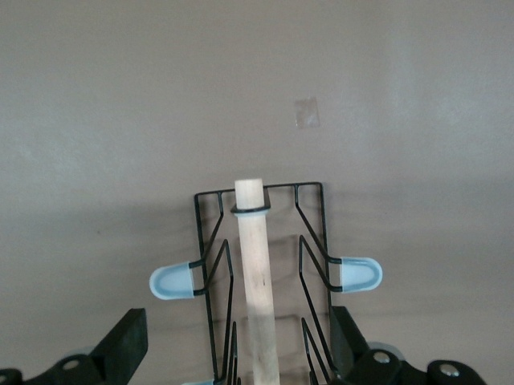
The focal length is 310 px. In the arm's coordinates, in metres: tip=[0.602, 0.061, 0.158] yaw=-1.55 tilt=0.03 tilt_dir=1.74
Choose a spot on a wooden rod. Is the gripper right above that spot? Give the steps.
Wooden rod: at (259, 281)
Going straight down, the gripper lands at: (240, 313)
Offset right in the image: about 0.010 m
Offset up in the image: about 0.021 m
Image right, in the arm's axes = (cos(yaw), sin(yaw)) = (cos(-1.55), sin(-1.55)) = (0.021, -1.000)
Image up, in the arm's axes = (-sin(yaw), cos(yaw)) = (1.000, 0.021)
Move = offset right * image right + offset up * image up = 0.010 * (0.021, -1.000) + 0.021 * (1.000, 0.021) = (0.021, -0.010) m
Goal = tip + move = (0.602, 0.061) + (0.021, -0.010) = (0.623, 0.051) m
Length of the move = sqrt(0.021^2 + (-0.010)^2) = 0.023 m
Lined up (within 0.02 m)? 0.023 >= 0.02, so no
